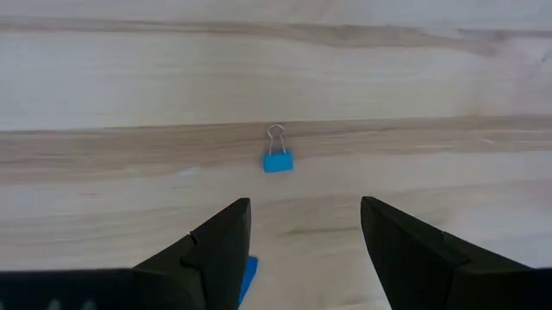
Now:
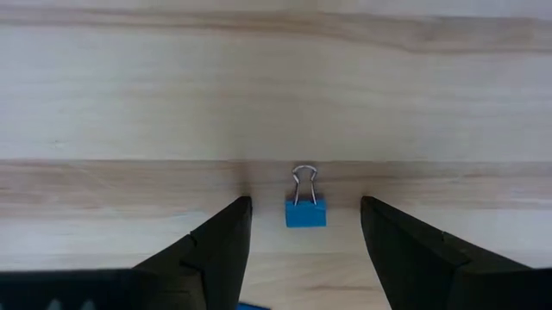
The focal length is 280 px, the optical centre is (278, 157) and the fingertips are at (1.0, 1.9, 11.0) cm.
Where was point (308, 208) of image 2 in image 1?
[280, 157]
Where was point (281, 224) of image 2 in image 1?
[261, 171]
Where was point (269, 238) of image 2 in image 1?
[252, 183]
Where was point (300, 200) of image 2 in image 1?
[274, 151]
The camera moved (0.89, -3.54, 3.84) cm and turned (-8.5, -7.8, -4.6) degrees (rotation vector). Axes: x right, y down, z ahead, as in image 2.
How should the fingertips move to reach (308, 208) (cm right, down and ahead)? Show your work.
In image 1: (280, 157)
Lens distortion: small
With the camera's turn undone = (280, 157) rotated by (8.5, 7.8, 4.6) degrees = (320, 117)
Shift in y = 117 - 208 = -91 px
Pixels from centre = 117 - 157 = -40 px
Depth = (focal length * move down - pixels from centre * move ahead) / shift = (280 * (-3.54) - (-40) * 3.84) / (-91) = (-991.2 - (-153.6)) / (-91) = -837.6 / (-91) = 9.2 cm
Right of the camera = (x - centre x) * depth / focal length = (308 - 278) * 9.2 / 280 = 1.0 cm
Down from the camera = (y - centre y) * depth / focal length = (208 - 157) * 9.2 / 280 = 1.7 cm
From the fingertips = (right, down, depth) - fingertips = (1.0, 1.7, 9.2) - (1.0, 1.9, 11.0) = (0.0, -0.2, -1.8) cm
Between the fingers? yes
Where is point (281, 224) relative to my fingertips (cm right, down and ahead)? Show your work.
In image 1: (261, 171)
Lens distortion: small
With the camera's turn undone = (261, 171) rotated by (8.5, 7.8, 4.6) degrees = (300, 129)
Shift in y = 129 - 224 = -95 px
Pixels from centre = 129 - 157 = -28 px
Depth = (focal length * move down - pixels from centre * move ahead) / shift = (280 * (-3.54) - (-28) * 3.84) / (-95) = (-991.2 - (-107.52)) / (-95) = -883.68 / (-95) = 9.3 cm
Right of the camera = (x - centre x) * depth / focal length = (281 - 278) * 9.3 / 280 = 0.1 cm
Down from the camera = (y - centre y) * depth / focal length = (224 - 157) * 9.3 / 280 = 2.2 cm
From the fingertips = (right, down, depth) - fingertips = (0.1, 2.2, 9.3) - (1.0, 1.9, 11.0) = (-0.9, 0.3, -1.7) cm
Between the fingers? yes
